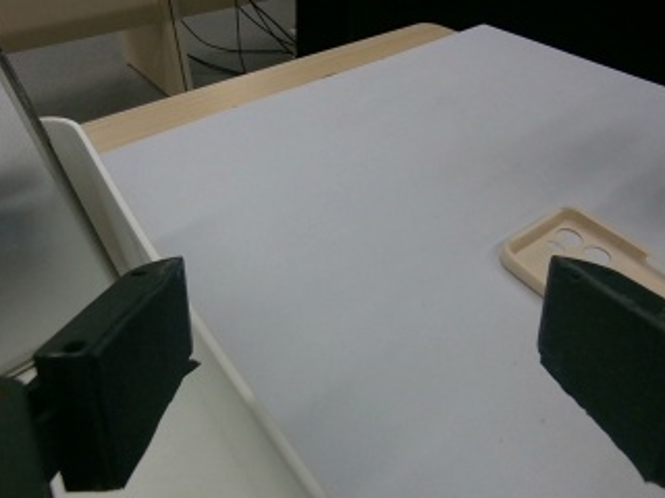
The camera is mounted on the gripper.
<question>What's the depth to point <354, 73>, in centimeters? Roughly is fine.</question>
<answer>Roughly 50 cm.</answer>
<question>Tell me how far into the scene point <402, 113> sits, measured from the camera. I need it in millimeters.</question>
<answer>Roughly 438 mm.</answer>
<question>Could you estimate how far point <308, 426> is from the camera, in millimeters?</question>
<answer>Roughly 215 mm.</answer>
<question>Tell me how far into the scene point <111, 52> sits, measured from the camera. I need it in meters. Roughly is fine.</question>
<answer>Roughly 2.12 m.</answer>
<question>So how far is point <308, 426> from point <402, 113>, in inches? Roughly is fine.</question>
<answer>Roughly 13 in.</answer>
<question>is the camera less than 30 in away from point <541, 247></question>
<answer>Yes.</answer>
